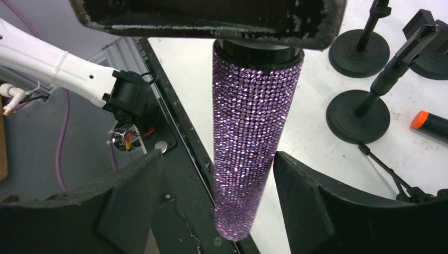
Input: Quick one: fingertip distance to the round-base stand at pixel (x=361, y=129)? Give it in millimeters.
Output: 377 millimeters
